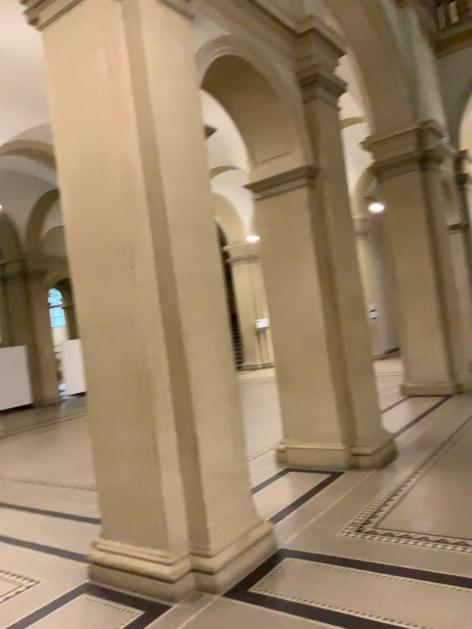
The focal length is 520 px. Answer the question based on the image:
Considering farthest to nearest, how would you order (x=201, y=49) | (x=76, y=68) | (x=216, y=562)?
(x=201, y=49)
(x=76, y=68)
(x=216, y=562)

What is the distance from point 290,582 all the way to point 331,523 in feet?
2.94

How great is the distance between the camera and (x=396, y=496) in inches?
173

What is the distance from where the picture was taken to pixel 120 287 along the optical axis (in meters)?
3.45

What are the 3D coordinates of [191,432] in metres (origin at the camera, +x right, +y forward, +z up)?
(-0.29, 3.42, -0.78)

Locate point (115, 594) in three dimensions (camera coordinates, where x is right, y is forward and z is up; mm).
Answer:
(-780, 3365, -1812)

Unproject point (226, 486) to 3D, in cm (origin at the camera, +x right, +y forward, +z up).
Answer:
(-7, 355, -118)

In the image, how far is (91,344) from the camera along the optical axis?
3596 mm

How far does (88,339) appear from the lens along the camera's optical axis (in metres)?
3.60

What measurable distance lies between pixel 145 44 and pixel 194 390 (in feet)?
7.61

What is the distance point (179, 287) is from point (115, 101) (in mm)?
1282

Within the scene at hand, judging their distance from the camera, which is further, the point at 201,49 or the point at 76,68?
the point at 201,49

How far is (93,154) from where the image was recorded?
11.5ft

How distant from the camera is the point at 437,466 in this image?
194 inches

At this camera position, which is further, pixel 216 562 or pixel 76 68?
pixel 76 68

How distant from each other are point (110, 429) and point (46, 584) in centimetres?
117

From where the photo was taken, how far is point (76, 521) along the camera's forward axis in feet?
15.6

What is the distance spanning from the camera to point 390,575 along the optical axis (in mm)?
3137

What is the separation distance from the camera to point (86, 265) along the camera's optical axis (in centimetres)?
360

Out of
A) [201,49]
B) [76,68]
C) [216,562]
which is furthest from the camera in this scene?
[201,49]

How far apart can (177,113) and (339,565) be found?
3.20m

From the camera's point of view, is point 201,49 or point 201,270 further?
point 201,49

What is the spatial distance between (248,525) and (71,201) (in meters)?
2.58
